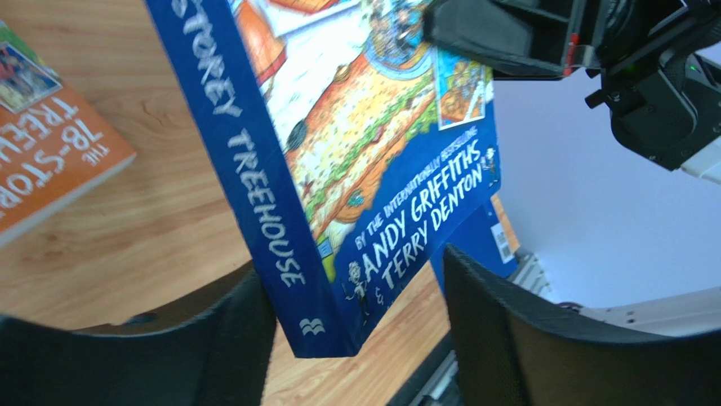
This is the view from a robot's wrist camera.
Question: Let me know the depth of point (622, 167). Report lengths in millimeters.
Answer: It's roughly 644mm from the lens.

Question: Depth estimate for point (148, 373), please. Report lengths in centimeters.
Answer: Point (148, 373) sits about 5.5cm away.

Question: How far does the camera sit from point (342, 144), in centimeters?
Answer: Close to 10.8cm.

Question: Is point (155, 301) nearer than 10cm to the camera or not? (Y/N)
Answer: N

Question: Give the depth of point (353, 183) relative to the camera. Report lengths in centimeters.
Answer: Point (353, 183) sits about 11.1cm away.

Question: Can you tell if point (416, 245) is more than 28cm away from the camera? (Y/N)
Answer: N

